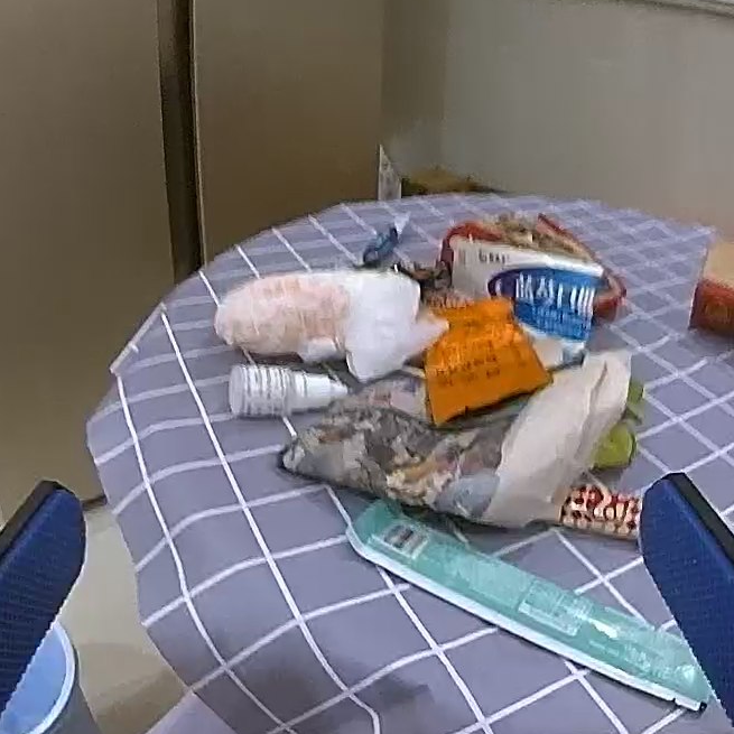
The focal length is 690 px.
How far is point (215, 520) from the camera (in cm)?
27.5
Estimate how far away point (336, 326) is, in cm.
36.8
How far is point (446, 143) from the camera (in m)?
1.749
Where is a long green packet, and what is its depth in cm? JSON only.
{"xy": [516, 602], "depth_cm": 23.2}
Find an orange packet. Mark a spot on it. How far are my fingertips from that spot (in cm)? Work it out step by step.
Where the fingertips would meet: at (369, 479), depth ~ 12.9 cm
Orange packet: at (484, 363), depth ~ 34.4 cm
Ahead = object depth - fingertip depth = 34.4 - 12.9 = 21.5 cm
Right of the fingertips ~ 6.0 cm
Down from the fingertips ~ 0.1 cm
Distance = sqrt(ahead**2 + right**2 + down**2) = sqrt(21.5**2 + 6.0**2 + 0.1**2) = 22.3 cm
